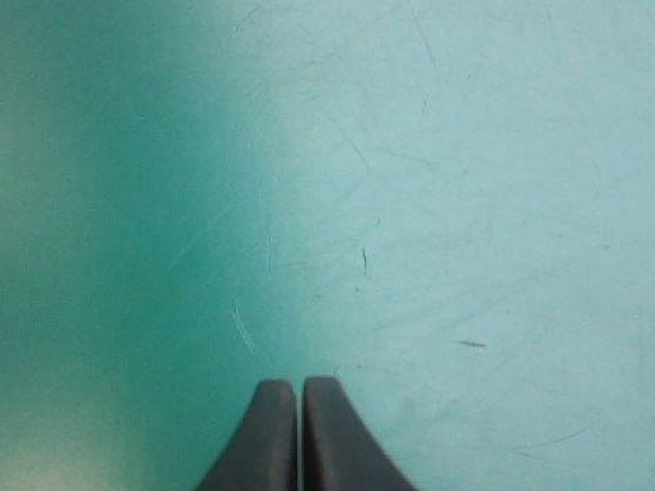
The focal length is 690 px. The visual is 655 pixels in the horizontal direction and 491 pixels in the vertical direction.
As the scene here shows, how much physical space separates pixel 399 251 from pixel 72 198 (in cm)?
12.8

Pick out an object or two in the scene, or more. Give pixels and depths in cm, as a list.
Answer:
- bare teal-green cover (480,156): 26.7 cm

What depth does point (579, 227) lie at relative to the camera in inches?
10.13

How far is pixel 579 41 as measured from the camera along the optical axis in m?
0.281

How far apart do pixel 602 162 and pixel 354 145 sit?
0.092m

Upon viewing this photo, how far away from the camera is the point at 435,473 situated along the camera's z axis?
23.2 centimetres

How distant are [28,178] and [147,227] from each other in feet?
0.178

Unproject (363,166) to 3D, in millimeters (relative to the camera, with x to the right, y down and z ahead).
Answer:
(14, -31, 267)

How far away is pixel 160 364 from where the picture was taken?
24.6 centimetres

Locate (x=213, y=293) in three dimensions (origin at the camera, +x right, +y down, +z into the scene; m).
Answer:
(-0.042, 0.018, 0.253)

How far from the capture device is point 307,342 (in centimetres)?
24.7

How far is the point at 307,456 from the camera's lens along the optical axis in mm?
97

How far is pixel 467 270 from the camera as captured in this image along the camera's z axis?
0.253m

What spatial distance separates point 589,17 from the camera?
0.934ft

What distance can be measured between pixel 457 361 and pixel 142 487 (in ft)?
0.381
